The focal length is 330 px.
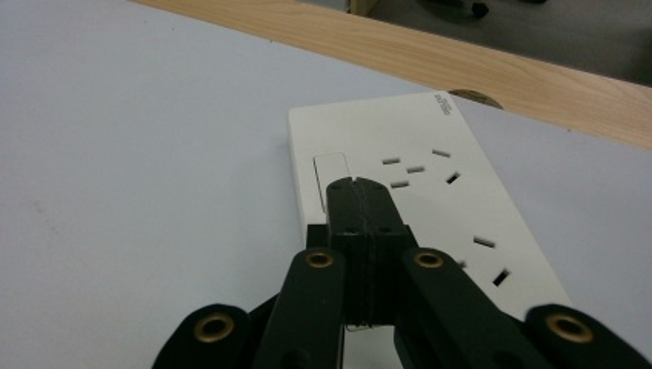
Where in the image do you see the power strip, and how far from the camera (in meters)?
(431, 192), 0.135 meters

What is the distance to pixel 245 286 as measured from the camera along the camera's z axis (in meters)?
0.139

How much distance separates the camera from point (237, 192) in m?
0.166

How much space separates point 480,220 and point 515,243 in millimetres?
14

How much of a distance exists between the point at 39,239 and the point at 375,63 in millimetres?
235

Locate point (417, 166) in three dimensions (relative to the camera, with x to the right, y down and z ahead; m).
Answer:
(0.040, -0.008, 0.143)

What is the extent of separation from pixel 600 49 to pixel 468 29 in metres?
0.515

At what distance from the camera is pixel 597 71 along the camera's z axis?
1.245 metres

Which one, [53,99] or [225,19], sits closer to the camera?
[53,99]

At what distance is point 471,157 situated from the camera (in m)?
0.146

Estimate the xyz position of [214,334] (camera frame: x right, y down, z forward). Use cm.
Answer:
(-1.9, 2.5, 5.7)

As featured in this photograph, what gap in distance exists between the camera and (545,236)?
152 millimetres

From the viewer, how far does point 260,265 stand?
14.4cm

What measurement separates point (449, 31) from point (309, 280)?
159.3 centimetres

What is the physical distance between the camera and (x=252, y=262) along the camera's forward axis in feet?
0.477

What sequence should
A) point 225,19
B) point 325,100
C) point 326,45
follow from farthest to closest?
1. point 225,19
2. point 326,45
3. point 325,100

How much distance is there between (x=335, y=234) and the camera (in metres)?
0.079
